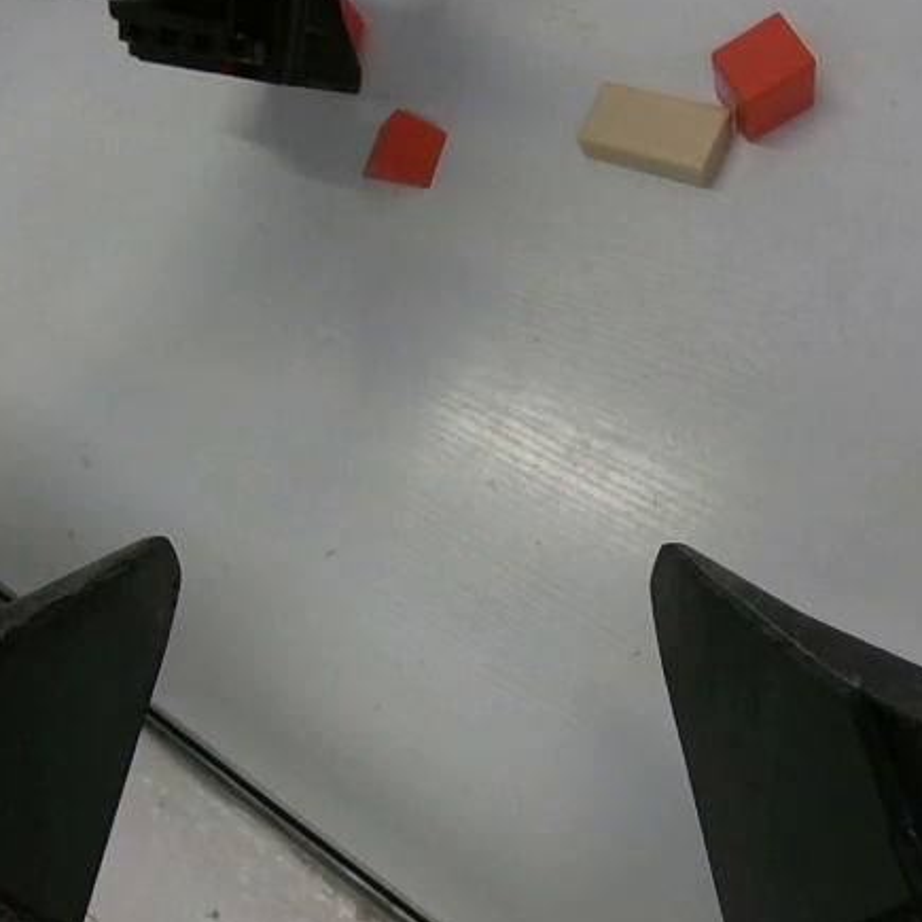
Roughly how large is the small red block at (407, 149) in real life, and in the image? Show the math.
Actual size ≈ 3.3 cm
Opposite edges: (396, 182), (418, 117)
Size in the image = √((418 − 396)² + (182 − 117)²) = 69 px
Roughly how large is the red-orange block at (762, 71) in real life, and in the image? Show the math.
Actual size ≈ 3.9 cm
Opposite edges: (739, 35), (791, 117)
Size in the image = √((791 − 739)² + (117 − 35)²) = 97 px
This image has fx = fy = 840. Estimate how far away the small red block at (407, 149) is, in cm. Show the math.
Depth = focal length × actual size ÷ size in the image = 840 × 3.3 ÷ 69 = 40.2 cm
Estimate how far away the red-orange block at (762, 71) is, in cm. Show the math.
Depth = focal length × actual size ÷ size in the image = 840 × 3.9 ÷ 97 = 33.8 cm
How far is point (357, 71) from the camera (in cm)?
41.9
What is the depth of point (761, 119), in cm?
33.3
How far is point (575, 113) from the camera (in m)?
0.380
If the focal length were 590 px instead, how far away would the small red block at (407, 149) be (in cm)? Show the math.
Depth = focal length × actual size ÷ size in the image = 590 × 3.3 ÷ 69 = 28.2 cm
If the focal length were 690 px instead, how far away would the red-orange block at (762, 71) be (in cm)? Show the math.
Depth = focal length × actual size ÷ size in the image = 690 × 3.9 ÷ 97 = 27.7 cm
